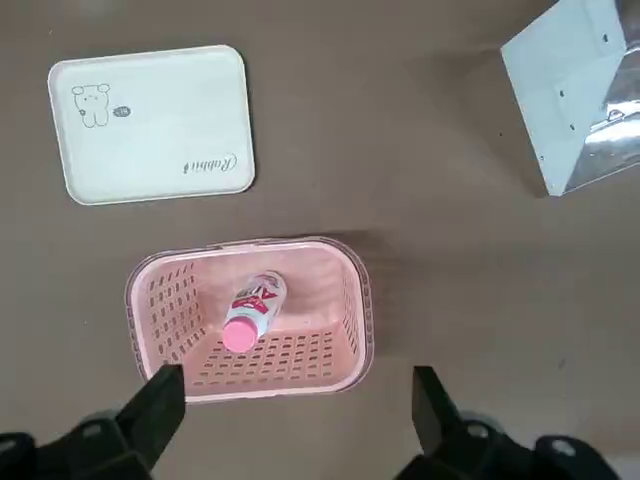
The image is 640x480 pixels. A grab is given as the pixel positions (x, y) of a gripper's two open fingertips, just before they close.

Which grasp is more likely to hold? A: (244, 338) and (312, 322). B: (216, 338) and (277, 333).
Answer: B

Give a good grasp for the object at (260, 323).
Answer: [[216, 326], [274, 330]]

